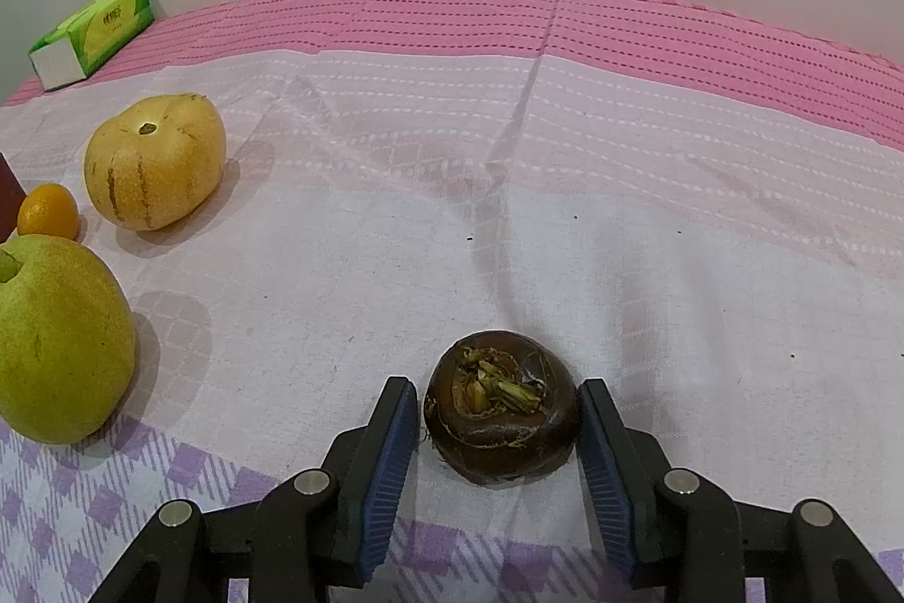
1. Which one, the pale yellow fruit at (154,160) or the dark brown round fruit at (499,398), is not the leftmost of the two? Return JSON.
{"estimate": "the dark brown round fruit"}
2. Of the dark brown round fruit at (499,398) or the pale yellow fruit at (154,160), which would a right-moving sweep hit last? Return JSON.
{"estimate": "the dark brown round fruit"}
